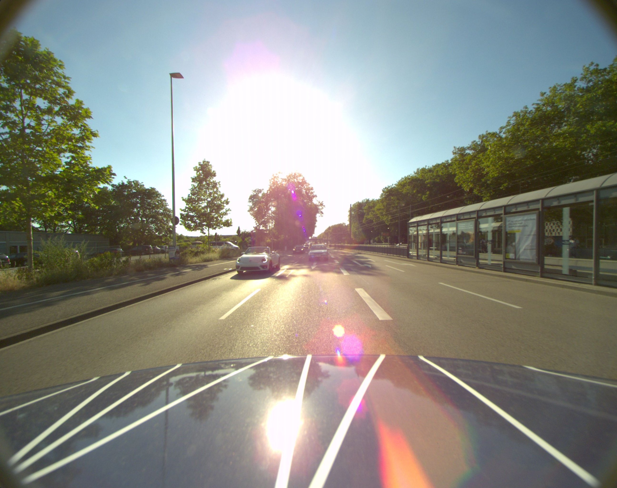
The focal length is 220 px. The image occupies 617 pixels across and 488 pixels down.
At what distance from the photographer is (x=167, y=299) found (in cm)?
682

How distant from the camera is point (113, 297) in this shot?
6.68 m

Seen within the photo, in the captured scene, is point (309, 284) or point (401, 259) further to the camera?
point (401, 259)

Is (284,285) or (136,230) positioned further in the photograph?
(136,230)

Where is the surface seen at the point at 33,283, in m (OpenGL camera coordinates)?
(-9.51, -1.27, -7.45)

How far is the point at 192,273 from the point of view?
37.6ft

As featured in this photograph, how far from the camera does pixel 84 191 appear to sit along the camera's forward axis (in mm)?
9031

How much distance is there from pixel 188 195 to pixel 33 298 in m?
14.0

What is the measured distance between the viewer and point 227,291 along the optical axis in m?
7.74

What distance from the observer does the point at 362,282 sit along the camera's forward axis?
8861 millimetres

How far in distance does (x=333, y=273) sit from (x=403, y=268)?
14.9ft

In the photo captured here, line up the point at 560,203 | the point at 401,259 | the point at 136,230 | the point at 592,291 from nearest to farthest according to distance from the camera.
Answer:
the point at 592,291
the point at 560,203
the point at 401,259
the point at 136,230

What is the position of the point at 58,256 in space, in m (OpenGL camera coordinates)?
(-10.18, -0.40, -8.79)

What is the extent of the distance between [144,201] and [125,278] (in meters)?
43.6

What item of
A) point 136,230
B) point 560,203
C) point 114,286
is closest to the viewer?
point 560,203

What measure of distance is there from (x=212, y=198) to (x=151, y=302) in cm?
1527

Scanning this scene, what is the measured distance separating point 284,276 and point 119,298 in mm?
6334

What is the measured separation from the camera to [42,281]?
7.30m

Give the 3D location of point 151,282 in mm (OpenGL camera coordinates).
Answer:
(-6618, -1486, -9056)

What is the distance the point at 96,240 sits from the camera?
133ft

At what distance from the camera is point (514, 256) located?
8.37 metres

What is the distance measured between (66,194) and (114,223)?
46415 millimetres

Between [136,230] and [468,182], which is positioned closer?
[468,182]
